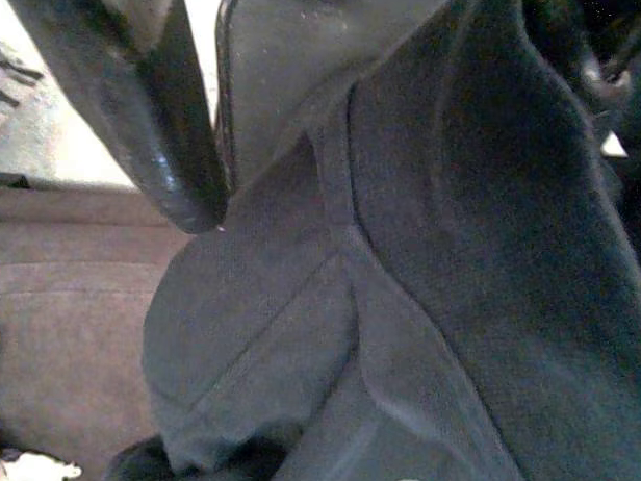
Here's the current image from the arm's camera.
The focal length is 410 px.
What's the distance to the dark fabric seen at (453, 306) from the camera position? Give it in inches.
Roughly 3.3 inches.

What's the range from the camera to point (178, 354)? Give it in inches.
Roughly 5.5 inches.

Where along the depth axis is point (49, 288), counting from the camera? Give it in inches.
Roughly 20.0 inches.

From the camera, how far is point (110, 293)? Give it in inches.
Roughly 20.4 inches.

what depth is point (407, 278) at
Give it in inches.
Roughly 3.6 inches.

